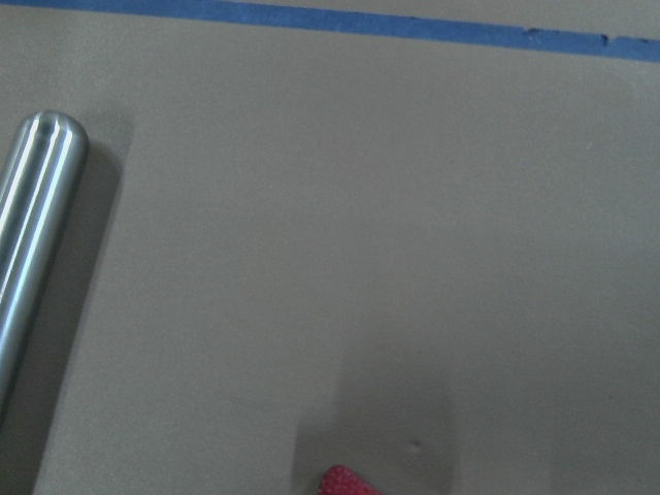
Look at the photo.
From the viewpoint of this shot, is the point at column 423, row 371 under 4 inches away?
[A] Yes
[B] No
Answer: [B]
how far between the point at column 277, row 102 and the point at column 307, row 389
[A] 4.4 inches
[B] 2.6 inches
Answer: [A]
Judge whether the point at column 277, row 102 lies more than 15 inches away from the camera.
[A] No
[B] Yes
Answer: [A]
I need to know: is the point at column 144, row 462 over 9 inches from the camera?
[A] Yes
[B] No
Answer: [B]
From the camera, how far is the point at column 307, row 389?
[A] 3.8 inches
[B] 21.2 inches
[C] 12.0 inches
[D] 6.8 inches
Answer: [D]
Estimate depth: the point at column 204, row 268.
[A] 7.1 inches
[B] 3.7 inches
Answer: [A]
